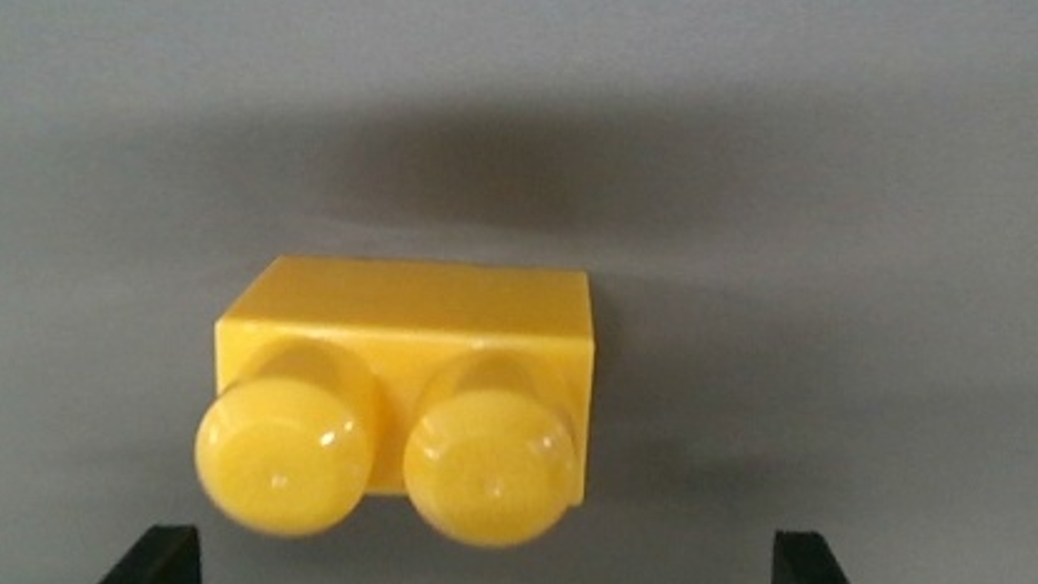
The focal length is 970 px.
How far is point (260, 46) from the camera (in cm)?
18.1
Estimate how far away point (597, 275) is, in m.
0.192
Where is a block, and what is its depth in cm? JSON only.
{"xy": [430, 385], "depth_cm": 16.1}
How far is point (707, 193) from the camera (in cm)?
18.8
